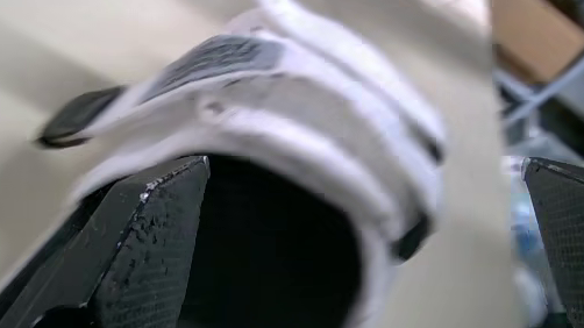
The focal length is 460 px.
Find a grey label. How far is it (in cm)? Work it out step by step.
Position in the image: (222, 55)
Endpoints: (163, 74), (279, 44)
Size in the image = √((279 − 163)² + (74 − 44)²) = 120 px
Real size ≈ 3.3 cm
Distance from the camera = focal length × real size / size in the image = 460 × 3.3 / 120 = 12.7 cm
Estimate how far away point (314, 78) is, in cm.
11.4
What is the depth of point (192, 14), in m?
0.207
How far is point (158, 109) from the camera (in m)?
0.118
